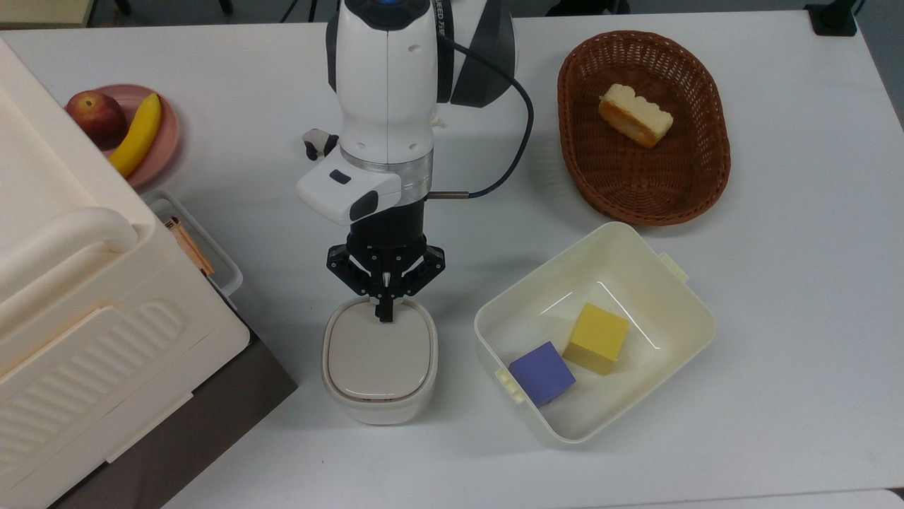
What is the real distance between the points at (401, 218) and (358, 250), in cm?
7.7
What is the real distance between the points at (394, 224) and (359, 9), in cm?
19.8
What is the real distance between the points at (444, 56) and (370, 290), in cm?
26.3
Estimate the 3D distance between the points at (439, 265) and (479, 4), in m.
0.261
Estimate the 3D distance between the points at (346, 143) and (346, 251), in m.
0.140
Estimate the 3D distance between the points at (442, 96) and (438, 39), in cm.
6.0
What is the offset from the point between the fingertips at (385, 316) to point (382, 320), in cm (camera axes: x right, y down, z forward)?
-0.3, 0.4, -1.1
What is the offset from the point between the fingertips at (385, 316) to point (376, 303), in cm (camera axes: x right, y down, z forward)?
-0.9, -1.6, -2.3
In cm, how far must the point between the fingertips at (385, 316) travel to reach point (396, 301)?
3.3
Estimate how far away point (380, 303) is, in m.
0.702
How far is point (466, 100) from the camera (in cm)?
63.1
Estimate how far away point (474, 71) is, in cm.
59.0
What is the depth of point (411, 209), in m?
0.602
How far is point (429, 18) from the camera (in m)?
0.503
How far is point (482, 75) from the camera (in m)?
0.593
